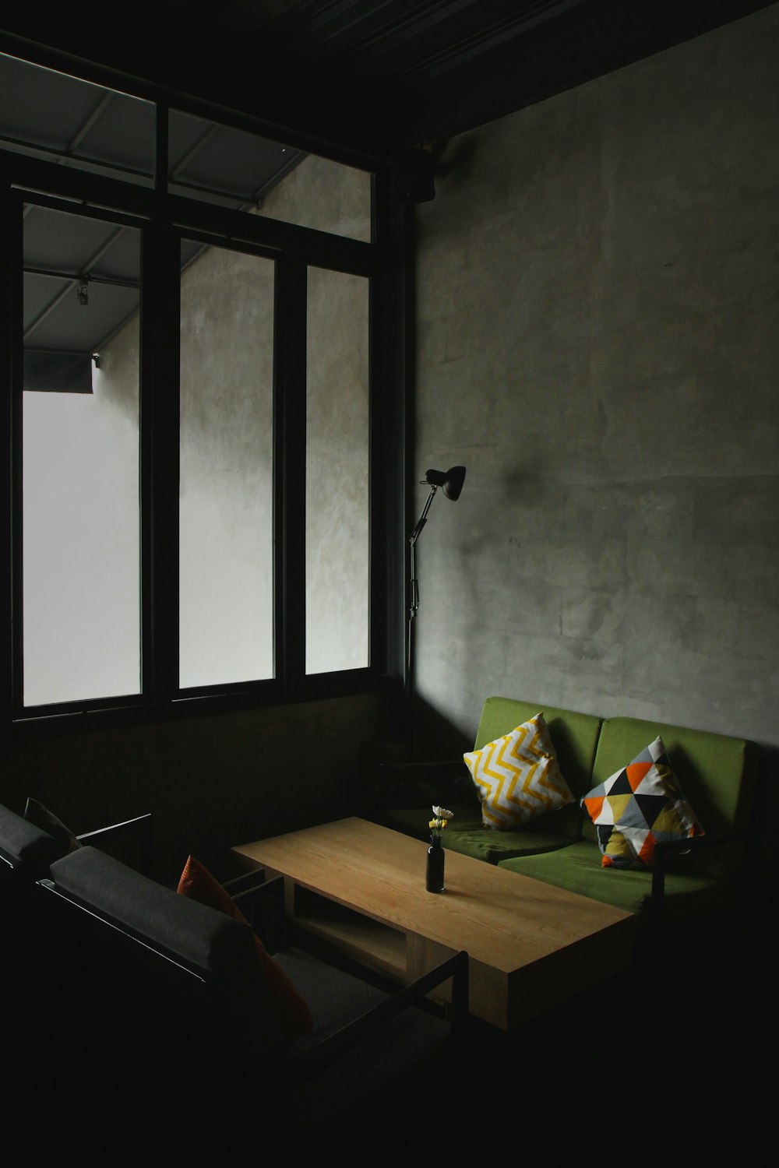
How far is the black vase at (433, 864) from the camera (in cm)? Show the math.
Opposite edges: (435, 835), (435, 893)
Physical size ~ 21.8 cm
Apparent size = 893 - 835 = 58 px
Focal length ~ 910 px
Distance = focal length * physical size / apparent size = 910 * 21.8 / 58 = 342.0 cm
